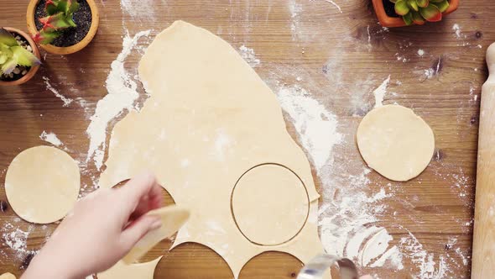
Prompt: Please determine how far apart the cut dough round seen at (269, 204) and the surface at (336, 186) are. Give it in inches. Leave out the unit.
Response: 3.6

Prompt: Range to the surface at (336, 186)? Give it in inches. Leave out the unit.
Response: 36.1

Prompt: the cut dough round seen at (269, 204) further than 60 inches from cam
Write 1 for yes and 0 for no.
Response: 0

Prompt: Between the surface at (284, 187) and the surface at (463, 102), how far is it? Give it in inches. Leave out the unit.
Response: 10.1

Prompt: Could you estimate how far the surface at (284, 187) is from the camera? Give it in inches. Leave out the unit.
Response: 35.3

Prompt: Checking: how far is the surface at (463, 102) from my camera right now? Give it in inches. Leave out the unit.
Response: 36.5

